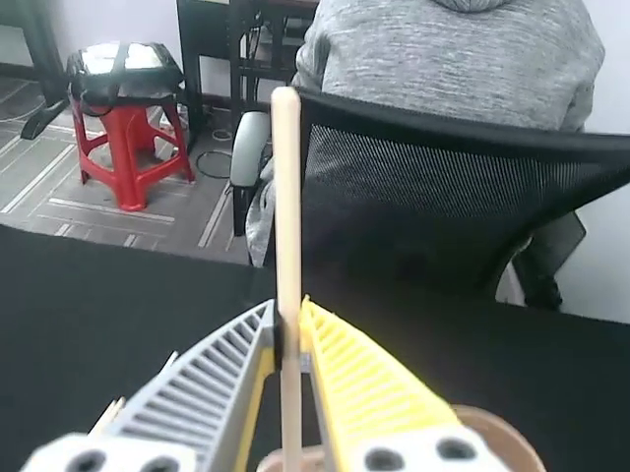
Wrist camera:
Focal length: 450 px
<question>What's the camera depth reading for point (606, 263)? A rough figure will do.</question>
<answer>Approx. 46 in</answer>
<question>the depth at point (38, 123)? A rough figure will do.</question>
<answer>Approx. 73 in</answer>
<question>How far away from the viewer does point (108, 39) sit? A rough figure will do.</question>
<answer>Approx. 76 in</answer>
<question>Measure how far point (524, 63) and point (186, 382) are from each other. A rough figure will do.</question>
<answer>Approx. 27 in</answer>
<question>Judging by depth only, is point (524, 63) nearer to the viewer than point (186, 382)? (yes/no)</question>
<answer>No</answer>
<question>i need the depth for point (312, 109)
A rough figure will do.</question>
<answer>Approx. 17 in</answer>
